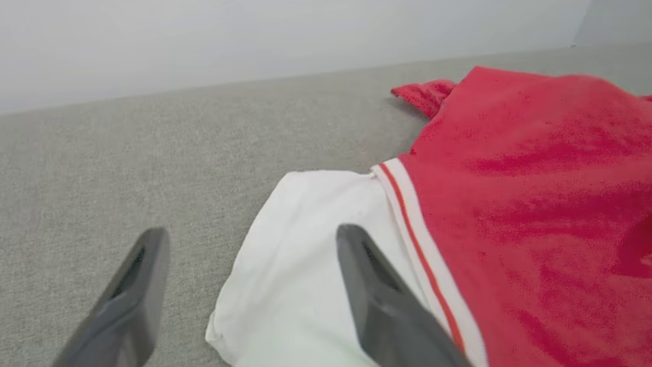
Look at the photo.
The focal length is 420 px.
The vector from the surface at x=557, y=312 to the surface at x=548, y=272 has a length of 2.5 cm.
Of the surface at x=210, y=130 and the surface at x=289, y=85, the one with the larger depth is the surface at x=289, y=85.
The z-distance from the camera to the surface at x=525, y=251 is 24.8 cm.
